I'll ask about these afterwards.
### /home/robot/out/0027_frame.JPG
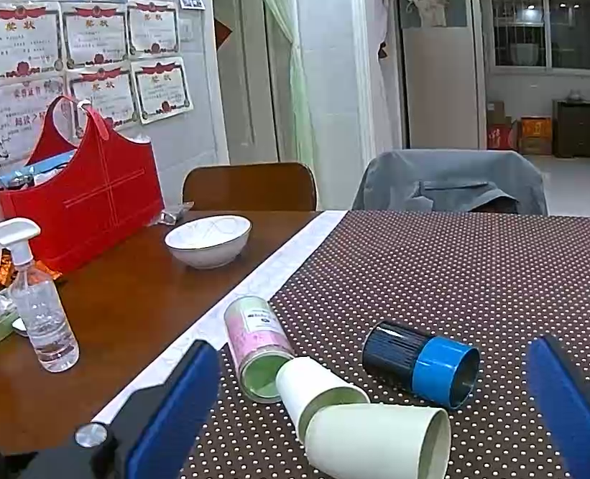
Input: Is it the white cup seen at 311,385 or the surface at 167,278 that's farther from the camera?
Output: the surface at 167,278
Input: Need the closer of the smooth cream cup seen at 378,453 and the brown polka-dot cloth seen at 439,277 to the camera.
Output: the smooth cream cup
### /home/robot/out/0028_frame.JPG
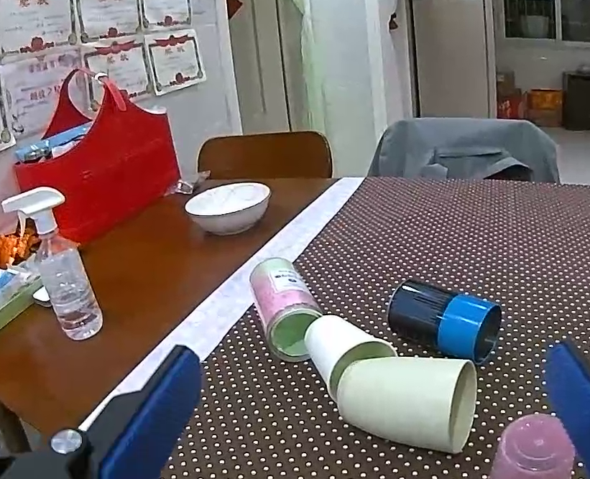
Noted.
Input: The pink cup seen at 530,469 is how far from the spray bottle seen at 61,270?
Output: ~0.575 metres
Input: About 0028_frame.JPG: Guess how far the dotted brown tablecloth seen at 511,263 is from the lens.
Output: ~0.576 metres
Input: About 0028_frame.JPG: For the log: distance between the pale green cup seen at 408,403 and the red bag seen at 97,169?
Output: ~0.871 metres
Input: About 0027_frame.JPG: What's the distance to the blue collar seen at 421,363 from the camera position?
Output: ~0.400 metres
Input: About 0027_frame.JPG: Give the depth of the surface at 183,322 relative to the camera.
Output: ~0.648 metres
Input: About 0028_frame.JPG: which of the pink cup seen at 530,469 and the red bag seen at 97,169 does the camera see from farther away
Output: the red bag
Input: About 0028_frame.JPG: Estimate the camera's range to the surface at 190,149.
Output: ~1.566 metres
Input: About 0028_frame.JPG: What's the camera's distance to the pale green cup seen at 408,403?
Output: ~0.301 metres
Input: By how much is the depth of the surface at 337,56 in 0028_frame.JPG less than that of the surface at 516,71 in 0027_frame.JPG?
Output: 1.858 metres
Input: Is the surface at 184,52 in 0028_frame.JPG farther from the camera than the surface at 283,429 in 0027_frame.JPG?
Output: yep
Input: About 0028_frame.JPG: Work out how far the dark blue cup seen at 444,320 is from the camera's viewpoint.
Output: ~0.405 metres
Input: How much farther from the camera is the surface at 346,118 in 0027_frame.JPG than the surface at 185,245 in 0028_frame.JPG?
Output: 1.745 metres
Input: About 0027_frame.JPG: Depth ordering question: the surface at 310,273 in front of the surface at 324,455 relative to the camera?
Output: nope
